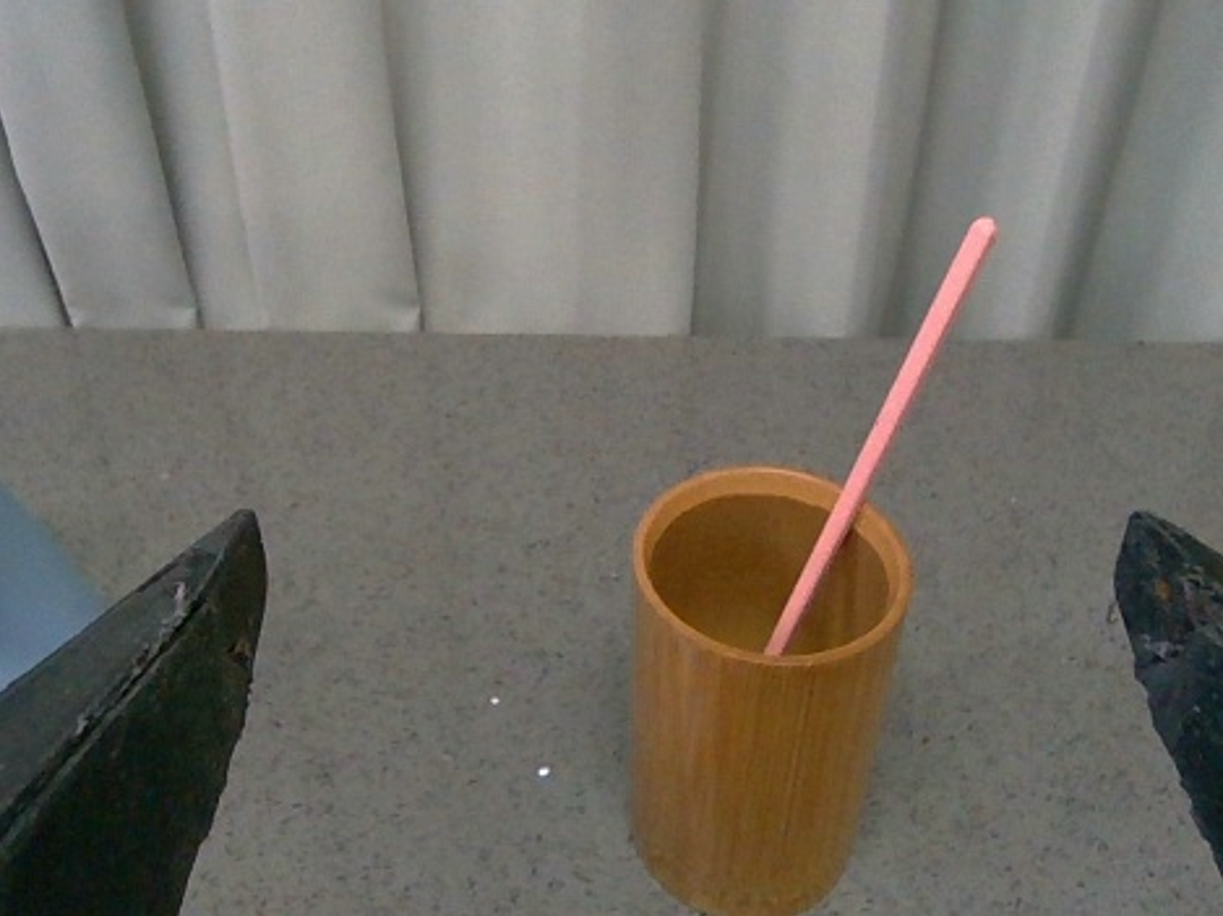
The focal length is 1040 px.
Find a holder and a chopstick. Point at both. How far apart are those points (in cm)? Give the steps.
Holder: pixel (767, 711), depth ≈ 28.7 cm
Chopstick: pixel (885, 424), depth ≈ 29.6 cm
Offset in the image plane ≈ 8.6 cm
Depth offset = 29.6 - 28.7 = 0.9 cm
Distance = √(offset in the image plane² + depth offset²) = √(8.6² + 0.9²) = 8.6 cm
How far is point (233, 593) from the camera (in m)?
0.091
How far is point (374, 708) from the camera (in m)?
0.418
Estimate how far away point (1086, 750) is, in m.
0.399
